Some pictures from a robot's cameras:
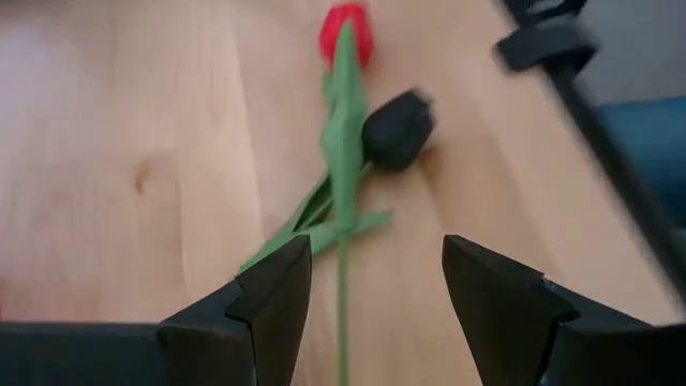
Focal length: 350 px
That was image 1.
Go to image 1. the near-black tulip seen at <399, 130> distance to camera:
18cm.
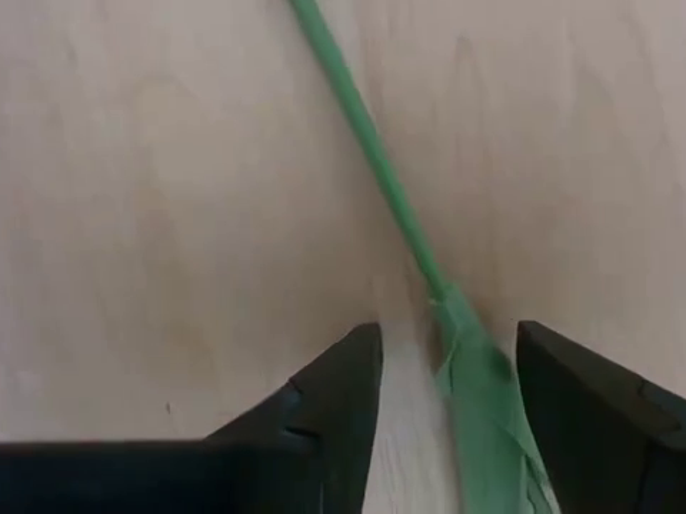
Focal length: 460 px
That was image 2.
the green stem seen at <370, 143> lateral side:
Left.
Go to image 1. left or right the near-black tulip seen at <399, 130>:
Right.
